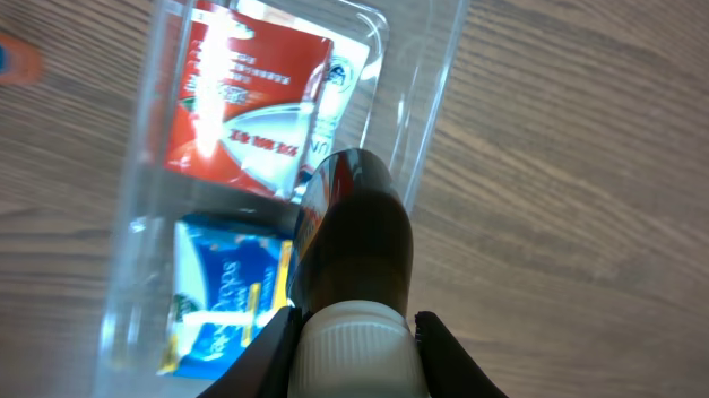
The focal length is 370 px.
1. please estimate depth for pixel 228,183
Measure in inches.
8.4 inches
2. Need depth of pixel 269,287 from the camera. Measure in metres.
0.246 metres
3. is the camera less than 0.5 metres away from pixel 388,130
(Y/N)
Y
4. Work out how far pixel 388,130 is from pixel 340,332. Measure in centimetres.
22.0 centimetres
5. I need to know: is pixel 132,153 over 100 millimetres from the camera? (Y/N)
Y
